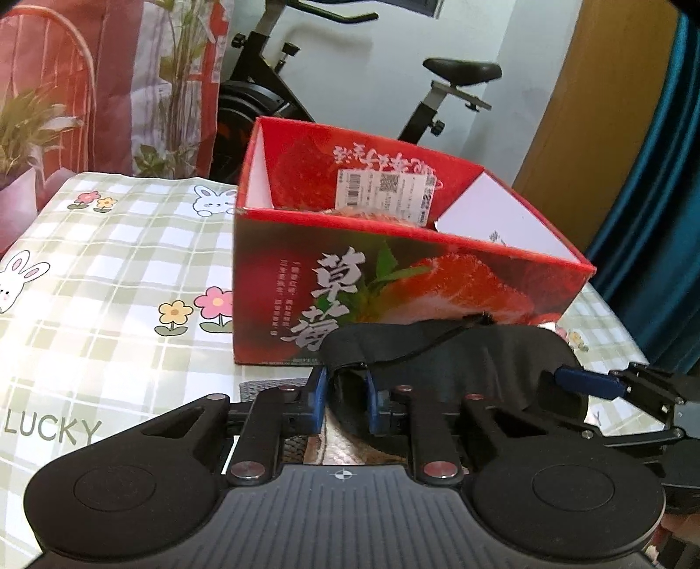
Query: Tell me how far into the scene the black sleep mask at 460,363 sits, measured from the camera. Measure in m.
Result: 0.188 metres from the camera.
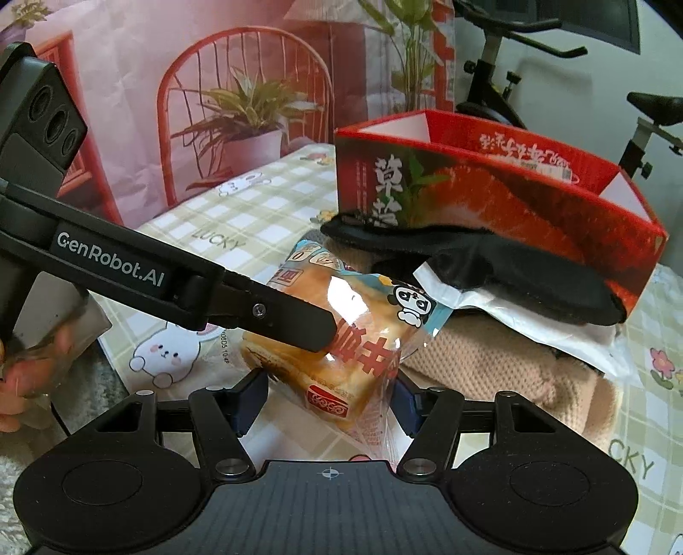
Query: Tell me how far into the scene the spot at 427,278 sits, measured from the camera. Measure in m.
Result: 0.168 metres from the camera.
